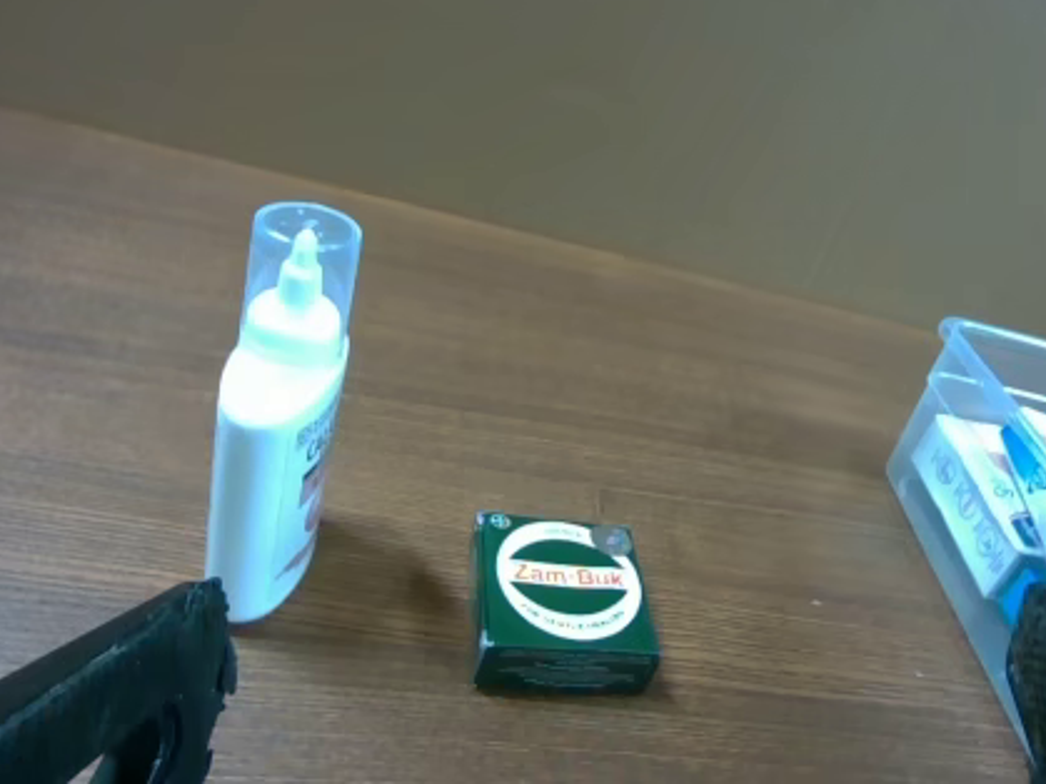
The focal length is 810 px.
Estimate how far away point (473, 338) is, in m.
0.472
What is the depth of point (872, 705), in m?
0.326
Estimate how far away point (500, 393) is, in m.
0.434
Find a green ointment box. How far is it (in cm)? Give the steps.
Pixel: (565, 632)
Edge pixels: (475, 602), (647, 602)
Size in pixels = 647 - 475 = 172 px
Actual size ≈ 6.3 cm
Distance = focal length * actual size / size in pixels = 810 * 6.3 / 172 = 29.7 cm
